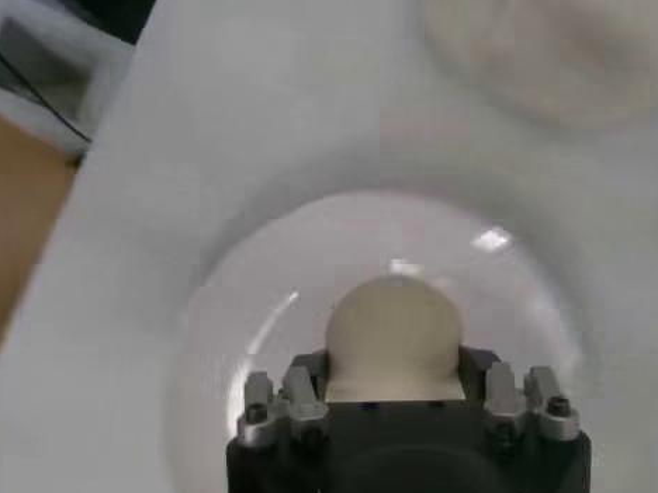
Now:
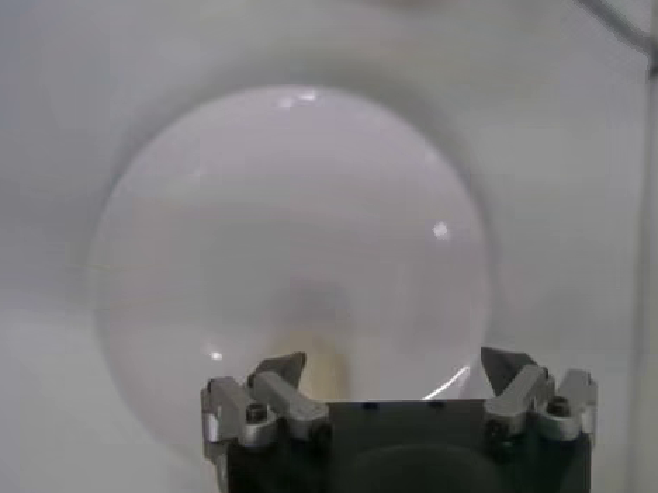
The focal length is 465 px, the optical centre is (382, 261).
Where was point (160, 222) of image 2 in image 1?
[263, 300]
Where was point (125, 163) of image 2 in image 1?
[241, 226]
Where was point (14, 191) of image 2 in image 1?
[125, 232]
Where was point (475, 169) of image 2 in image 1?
[605, 308]
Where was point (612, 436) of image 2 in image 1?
out of view
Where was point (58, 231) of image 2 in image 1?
[157, 282]
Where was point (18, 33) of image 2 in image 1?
[171, 71]
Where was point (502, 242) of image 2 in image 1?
[616, 395]
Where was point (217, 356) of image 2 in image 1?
hidden
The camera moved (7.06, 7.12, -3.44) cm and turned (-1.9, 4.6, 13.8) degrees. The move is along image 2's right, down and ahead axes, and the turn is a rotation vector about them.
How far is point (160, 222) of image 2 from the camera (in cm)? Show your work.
In image 1: (263, 300)
Lens distortion: small
Corrected for the turn = (263, 300) rotated by (1.9, -4.6, -13.8) degrees = (234, 318)
Disparity in y = 318 - 222 = 96 px
Pixels from centre = 318 - 261 = 57 px
Depth = (focal length · move down - pixels from centre · move ahead) / disparity = (465 · 7.12 - 57 · (-3.44)) / 96 = (3310.8 - (-196.08)) / 96 = 3506.88 / 96 = 36.5 cm
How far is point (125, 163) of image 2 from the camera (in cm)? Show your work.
In image 1: (241, 226)
Lens distortion: small
Corrected for the turn = (241, 226) rotated by (1.9, -4.6, -13.8) degrees = (193, 250)
Disparity in y = 250 - 163 = 87 px
Pixels from centre = 250 - 261 = -11 px
Depth = (focal length · move down - pixels from centre · move ahead) / disparity = (465 · 7.12 - (-11) · (-3.44)) / 87 = (3310.8 - 37.84) / 87 = 3272.96 / 87 = 37.6 cm
